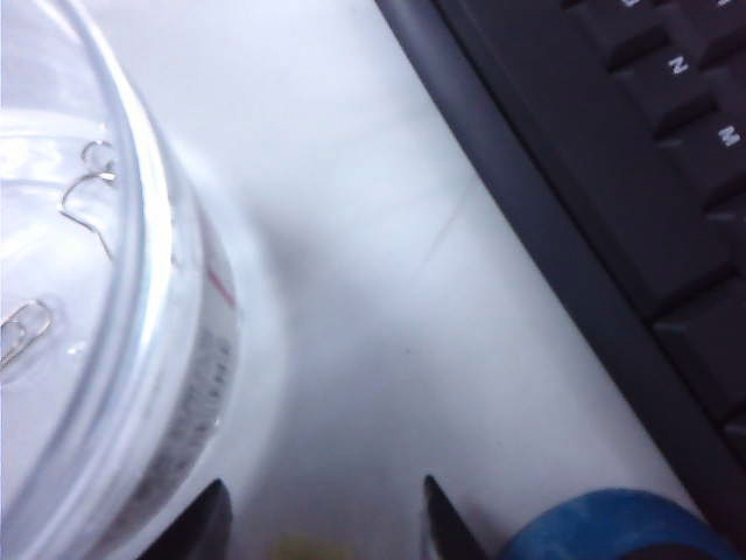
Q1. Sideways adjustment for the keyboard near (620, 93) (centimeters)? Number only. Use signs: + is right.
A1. 6.1

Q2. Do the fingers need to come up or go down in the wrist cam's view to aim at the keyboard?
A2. up

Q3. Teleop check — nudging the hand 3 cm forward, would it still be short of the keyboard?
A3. yes

